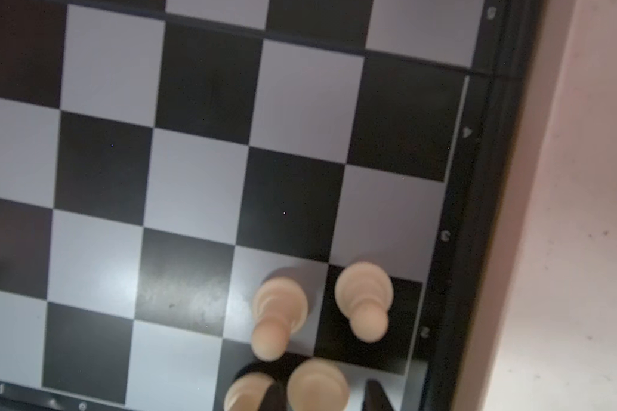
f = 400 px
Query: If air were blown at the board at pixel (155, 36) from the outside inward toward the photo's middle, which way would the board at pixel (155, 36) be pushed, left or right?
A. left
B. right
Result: B
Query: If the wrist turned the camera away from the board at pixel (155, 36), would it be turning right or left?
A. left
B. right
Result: B
